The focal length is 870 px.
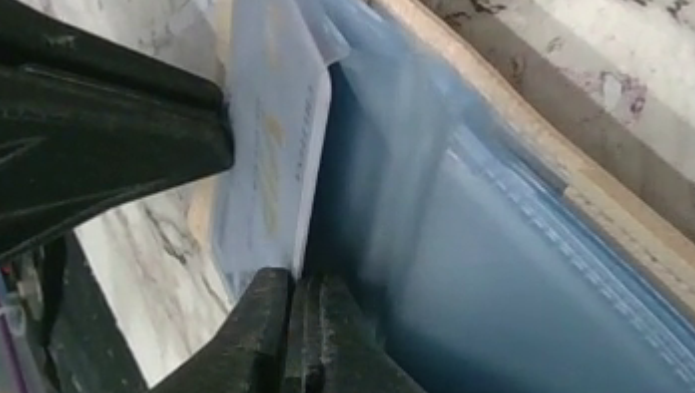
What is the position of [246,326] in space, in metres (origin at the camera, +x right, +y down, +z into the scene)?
(-0.013, 0.017, 0.112)

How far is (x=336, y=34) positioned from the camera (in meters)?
0.14

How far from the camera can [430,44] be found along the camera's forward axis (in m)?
0.12

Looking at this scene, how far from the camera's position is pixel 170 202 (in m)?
0.24

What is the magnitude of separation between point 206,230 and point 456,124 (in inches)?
4.28

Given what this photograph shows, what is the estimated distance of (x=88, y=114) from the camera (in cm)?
16.0

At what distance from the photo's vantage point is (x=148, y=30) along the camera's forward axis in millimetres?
232

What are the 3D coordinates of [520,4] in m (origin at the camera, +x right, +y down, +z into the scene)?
(0.023, -0.025, 0.114)

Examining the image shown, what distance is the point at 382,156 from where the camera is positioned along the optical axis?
0.13m

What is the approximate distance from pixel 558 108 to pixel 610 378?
34 mm

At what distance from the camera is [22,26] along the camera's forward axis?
0.543ft

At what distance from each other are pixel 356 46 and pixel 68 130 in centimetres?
6.2

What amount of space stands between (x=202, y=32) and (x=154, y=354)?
4.78 inches

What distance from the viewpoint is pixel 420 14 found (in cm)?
12.0

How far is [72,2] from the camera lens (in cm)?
28.5

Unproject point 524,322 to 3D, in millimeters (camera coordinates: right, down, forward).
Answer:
(23, 16, 113)

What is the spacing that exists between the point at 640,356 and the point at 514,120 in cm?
3.2
